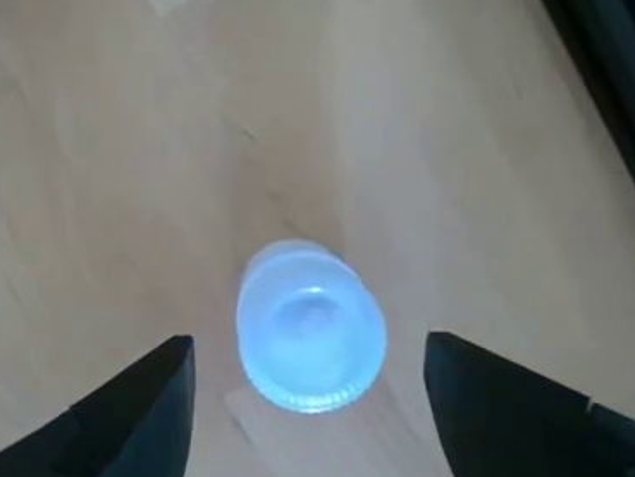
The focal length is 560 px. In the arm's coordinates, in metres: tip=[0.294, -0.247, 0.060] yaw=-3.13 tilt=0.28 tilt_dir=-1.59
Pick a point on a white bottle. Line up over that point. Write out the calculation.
White bottle: at (317, 374)
Spot straight below the gripper: (313, 351)
Gap right in the picture ≈ 0.001 m
Gap up in the picture ≈ -0.005 m
Picture right, in the arm's axes = (cos(yaw), sin(yaw)) = (cos(-3.13), sin(-3.13)) = (-1.000, -0.012)
Picture up, in the arm's axes = (-sin(yaw), cos(yaw)) = (0.012, -1.000)
Move = gap right × picture right + gap up × picture up = 0.001 × (-1.000, -0.012) + (-0.005) × (0.012, -1.000) = (-0.001, 0.005) m
Goal = tip + move = (0.294, -0.247) + (-0.001, 0.005) = (0.293, -0.242) m
Distance to move = √((-0.001)² + 0.005²) = 0.005 m
Lined up to begin with (within 0.02 m)? 0.005 < 0.02, so yes
